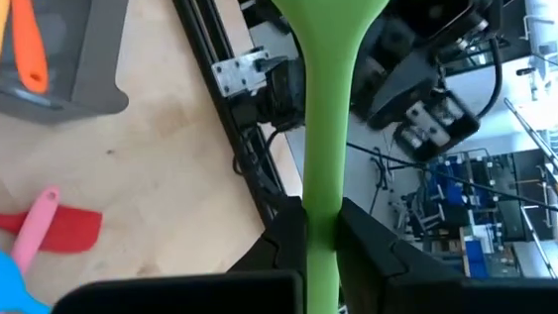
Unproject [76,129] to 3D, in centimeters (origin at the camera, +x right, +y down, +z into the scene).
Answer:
(-19.1, -2.6, 30.8)

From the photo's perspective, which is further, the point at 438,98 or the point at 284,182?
the point at 284,182

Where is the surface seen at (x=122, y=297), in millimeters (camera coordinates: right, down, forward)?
(-17, 16, 36)

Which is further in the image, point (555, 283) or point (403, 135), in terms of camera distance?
point (403, 135)

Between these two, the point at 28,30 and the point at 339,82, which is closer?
the point at 339,82

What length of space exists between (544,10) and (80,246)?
5547 millimetres

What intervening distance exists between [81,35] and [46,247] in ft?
0.68

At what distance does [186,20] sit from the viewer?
45.4 centimetres

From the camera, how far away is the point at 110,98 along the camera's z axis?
0.27m

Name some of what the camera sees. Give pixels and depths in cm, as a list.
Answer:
- green handle (321, 169): 8.6 cm

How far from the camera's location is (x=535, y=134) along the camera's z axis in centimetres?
421.2

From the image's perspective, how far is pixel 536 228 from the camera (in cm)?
437.2

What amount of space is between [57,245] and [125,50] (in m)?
0.22

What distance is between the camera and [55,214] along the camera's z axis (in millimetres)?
273

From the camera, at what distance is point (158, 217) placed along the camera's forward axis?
0.37 metres

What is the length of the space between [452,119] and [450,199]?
4.73 meters

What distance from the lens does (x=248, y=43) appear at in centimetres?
59.4

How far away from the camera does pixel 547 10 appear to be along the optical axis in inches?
155.45
